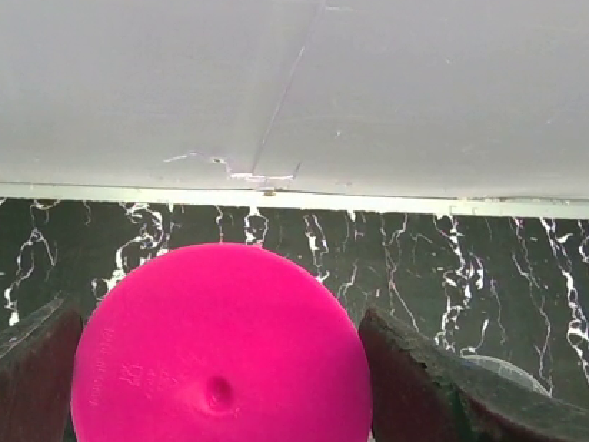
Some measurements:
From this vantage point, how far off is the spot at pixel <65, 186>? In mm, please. 529 mm.
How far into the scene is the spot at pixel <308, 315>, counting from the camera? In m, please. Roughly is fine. 0.14 m.
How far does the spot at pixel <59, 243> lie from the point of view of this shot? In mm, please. 507 mm.
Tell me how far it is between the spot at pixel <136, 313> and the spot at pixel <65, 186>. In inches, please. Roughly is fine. 17 in.
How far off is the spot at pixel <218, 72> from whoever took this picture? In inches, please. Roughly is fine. 17 in.
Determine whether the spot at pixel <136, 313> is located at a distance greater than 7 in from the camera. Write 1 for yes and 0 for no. 0
